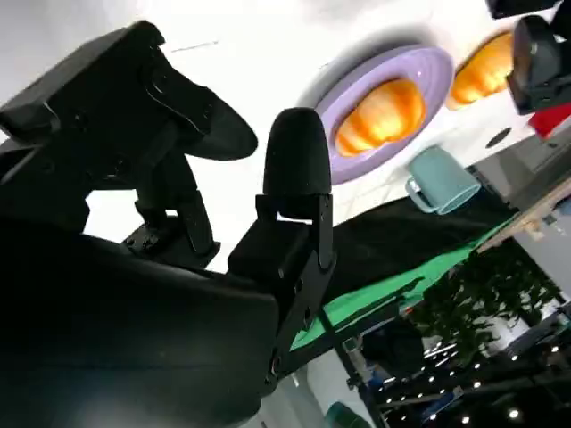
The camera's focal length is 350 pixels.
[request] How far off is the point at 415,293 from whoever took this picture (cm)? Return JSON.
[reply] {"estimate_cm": 120.0}
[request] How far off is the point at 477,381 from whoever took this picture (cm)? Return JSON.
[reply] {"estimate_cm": 274.2}
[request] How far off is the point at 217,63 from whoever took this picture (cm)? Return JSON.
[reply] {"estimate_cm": 25.4}
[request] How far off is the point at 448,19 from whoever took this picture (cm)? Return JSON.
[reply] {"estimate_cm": 34.1}
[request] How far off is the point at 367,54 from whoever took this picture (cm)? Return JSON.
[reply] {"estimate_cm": 32.4}
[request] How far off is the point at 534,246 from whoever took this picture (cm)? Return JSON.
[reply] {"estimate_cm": 136.7}
